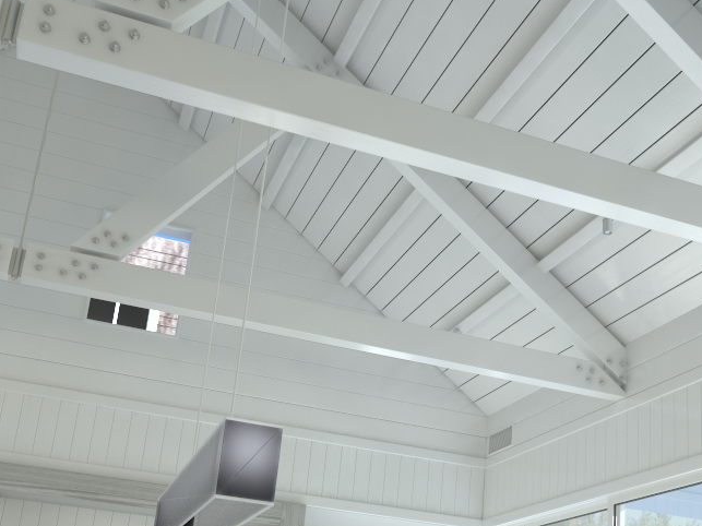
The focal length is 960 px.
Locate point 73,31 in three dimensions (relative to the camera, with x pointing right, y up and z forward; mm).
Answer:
(-977, 809, 3639)

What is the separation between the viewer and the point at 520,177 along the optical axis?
403cm

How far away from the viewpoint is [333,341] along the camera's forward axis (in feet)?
19.9

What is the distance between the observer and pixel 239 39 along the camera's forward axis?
24.7 feet

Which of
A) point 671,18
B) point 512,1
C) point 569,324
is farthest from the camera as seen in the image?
point 569,324

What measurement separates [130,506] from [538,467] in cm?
325

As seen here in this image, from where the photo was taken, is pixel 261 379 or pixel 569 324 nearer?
pixel 569 324

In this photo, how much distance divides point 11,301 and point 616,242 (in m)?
4.71

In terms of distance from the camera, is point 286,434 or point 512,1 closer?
point 512,1

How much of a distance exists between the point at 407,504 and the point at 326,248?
2.38 m

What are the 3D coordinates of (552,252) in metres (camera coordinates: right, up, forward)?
(1.36, 0.07, 6.49)

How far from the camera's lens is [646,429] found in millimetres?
6203

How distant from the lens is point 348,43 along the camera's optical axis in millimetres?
6559

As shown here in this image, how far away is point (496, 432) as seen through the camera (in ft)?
27.7

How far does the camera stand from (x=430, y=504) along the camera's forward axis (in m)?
8.24

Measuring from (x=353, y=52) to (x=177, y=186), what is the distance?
1.55 metres

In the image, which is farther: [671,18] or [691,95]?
[691,95]

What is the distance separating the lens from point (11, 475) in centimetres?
725

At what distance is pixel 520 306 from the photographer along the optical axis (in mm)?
7275

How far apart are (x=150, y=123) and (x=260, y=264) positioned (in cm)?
155

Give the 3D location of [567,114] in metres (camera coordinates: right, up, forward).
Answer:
(1.27, 0.87, 5.74)

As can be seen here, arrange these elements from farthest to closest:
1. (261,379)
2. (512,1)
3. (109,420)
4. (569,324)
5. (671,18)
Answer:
(261,379), (109,420), (569,324), (512,1), (671,18)

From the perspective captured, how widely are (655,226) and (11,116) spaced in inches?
234
